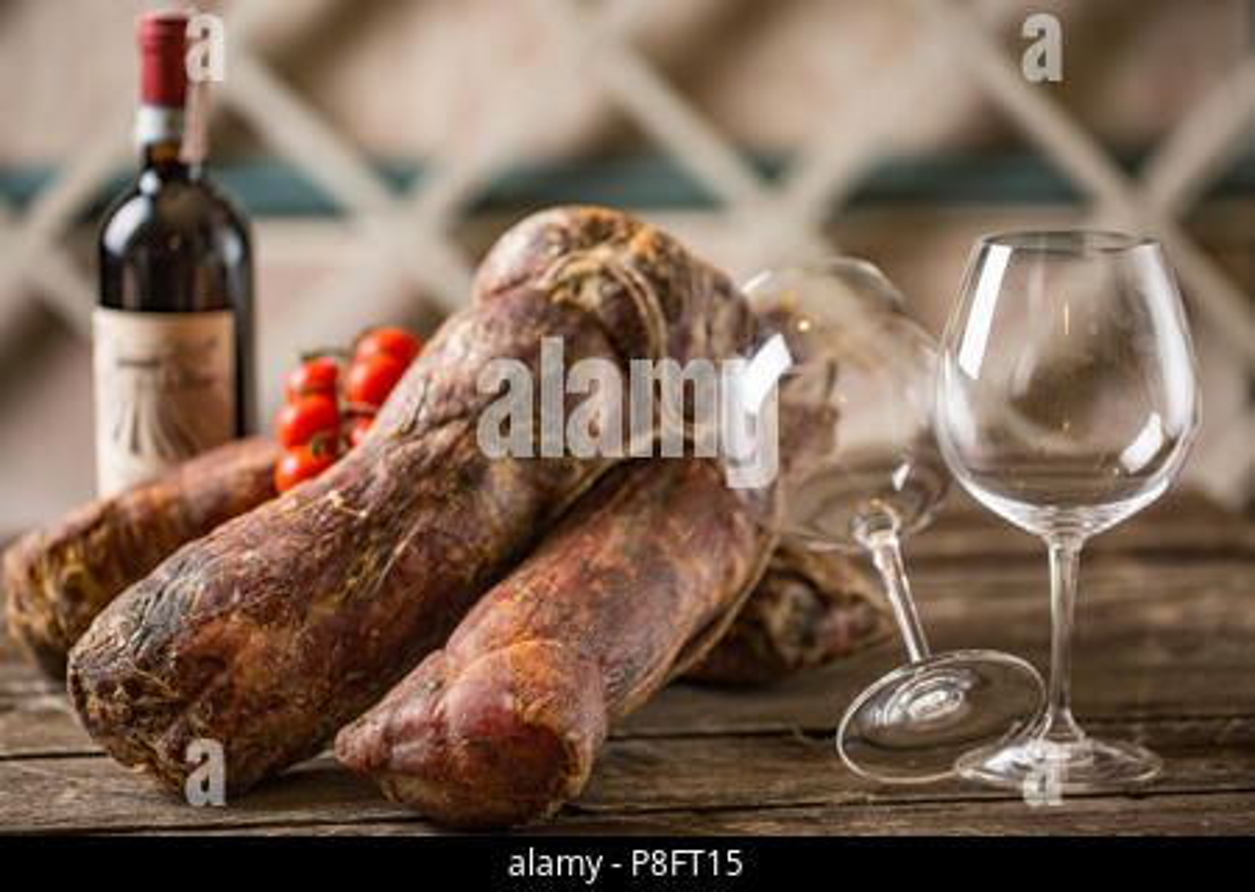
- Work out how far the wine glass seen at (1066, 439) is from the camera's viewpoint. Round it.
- 96 cm or so.
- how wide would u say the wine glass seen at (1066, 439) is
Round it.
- Around 9 cm, I'd say.
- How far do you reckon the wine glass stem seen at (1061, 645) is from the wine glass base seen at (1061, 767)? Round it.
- Close to 5 cm.
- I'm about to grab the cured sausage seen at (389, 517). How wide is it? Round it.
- Around 7 cm, I'd say.
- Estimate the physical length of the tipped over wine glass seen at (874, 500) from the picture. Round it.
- Around 21 cm long.
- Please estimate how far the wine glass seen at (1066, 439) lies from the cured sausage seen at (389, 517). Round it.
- Estimated: 26 cm.
